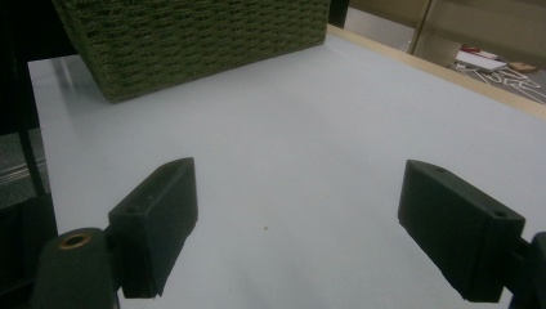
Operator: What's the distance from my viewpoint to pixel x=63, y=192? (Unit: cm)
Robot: Around 23.8 centimeters.
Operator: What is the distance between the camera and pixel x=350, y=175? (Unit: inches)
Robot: It's about 10.1 inches away.
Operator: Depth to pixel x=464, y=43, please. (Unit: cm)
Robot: It's roughly 139.9 centimeters from the lens.
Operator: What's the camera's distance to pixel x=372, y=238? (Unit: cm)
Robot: I'd say 20.7 centimeters.
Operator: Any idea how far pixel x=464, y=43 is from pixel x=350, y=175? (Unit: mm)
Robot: 1567 millimeters
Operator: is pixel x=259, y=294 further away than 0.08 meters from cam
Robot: yep
